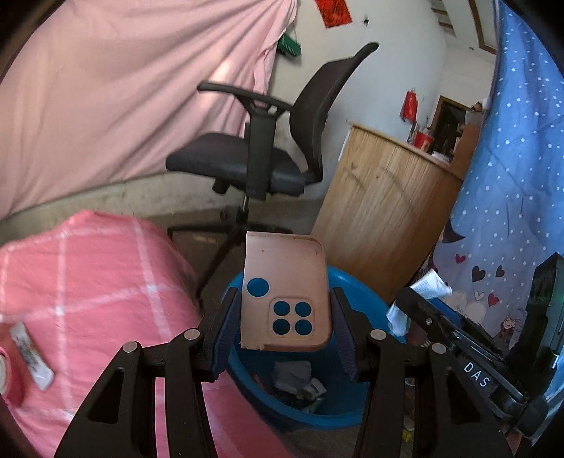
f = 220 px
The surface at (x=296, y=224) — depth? 137.2 cm
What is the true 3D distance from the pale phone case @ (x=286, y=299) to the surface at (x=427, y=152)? 71.1 cm
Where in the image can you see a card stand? card stand not found
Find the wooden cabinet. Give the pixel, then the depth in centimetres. (x=381, y=218), 58.2 cm
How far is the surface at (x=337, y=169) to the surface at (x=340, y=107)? 105.3 cm
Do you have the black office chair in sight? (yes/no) yes
